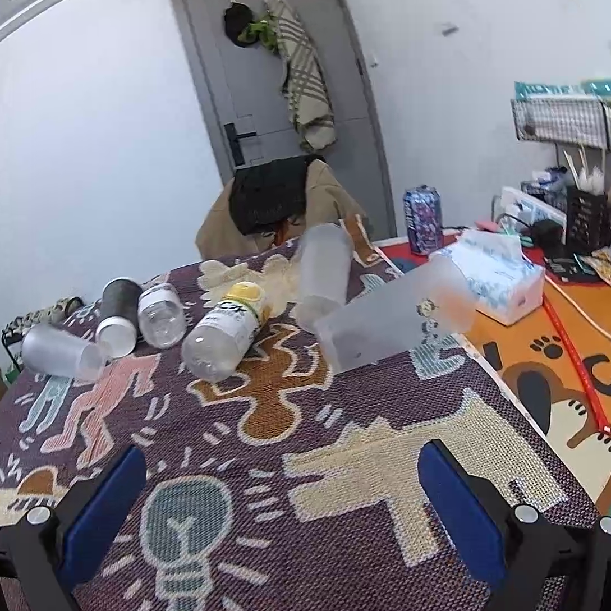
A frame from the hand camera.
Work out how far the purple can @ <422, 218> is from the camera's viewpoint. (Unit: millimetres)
508 mm
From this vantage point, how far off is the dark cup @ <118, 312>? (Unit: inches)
19.0 in
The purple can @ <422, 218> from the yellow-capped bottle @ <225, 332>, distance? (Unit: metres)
0.382 m
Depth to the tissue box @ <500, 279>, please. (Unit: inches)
13.0 in
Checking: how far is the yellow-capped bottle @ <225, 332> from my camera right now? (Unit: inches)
14.2 in
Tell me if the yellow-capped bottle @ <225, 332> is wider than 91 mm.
no
